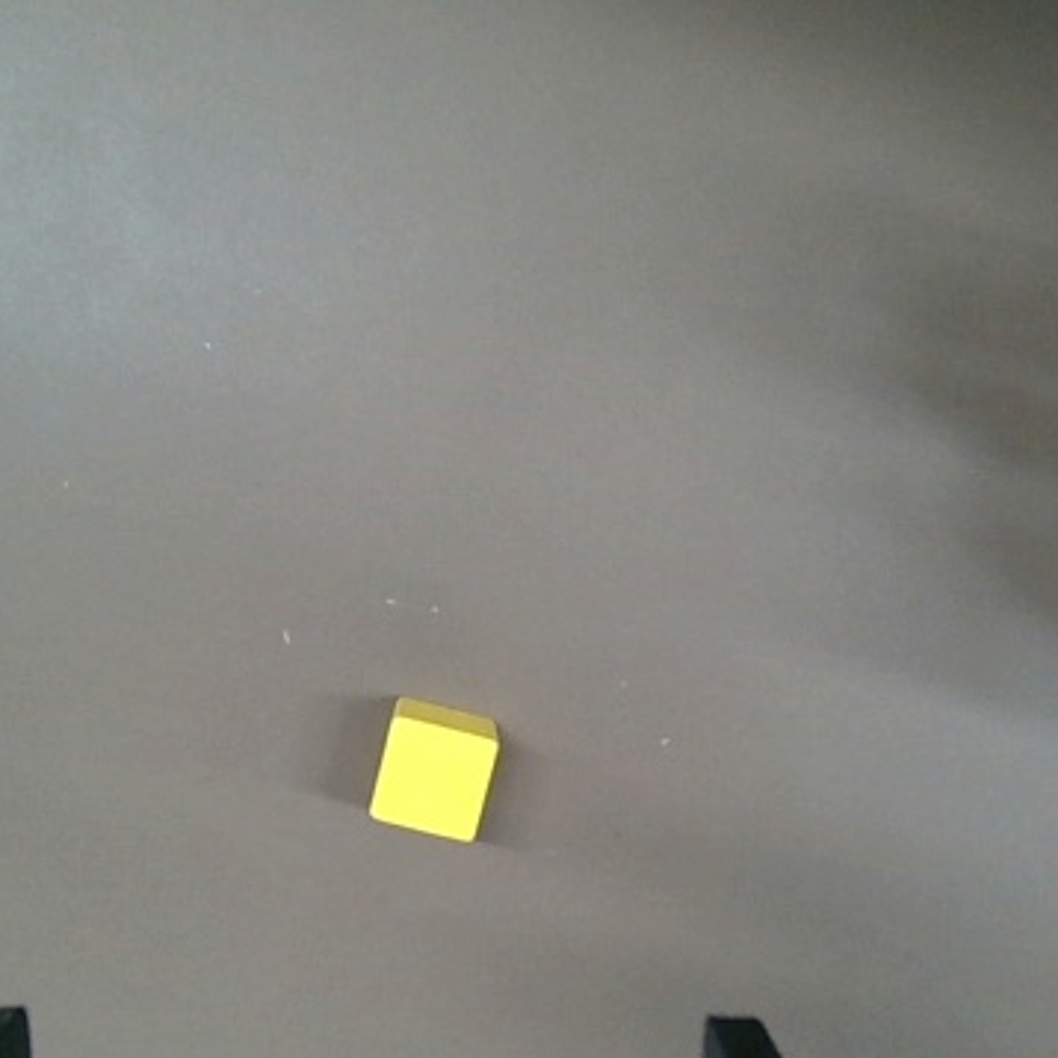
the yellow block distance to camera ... 527 mm.
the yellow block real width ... 53 mm.
